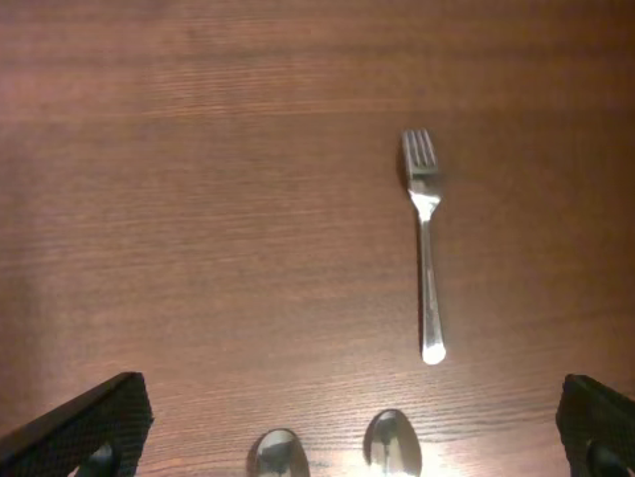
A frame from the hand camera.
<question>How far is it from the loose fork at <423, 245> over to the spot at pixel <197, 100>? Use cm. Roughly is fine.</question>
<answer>Approximately 20 centimeters</answer>
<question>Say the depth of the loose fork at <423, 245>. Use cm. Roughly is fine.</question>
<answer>Approximately 34 centimeters</answer>
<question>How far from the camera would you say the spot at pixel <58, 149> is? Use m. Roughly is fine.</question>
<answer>Approximately 0.30 meters</answer>
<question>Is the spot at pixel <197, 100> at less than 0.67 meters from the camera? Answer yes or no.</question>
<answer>Yes</answer>
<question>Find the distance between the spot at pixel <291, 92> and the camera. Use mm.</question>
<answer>Approximately 322 millimeters</answer>
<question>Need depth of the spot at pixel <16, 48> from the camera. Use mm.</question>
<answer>Approximately 296 millimeters</answer>
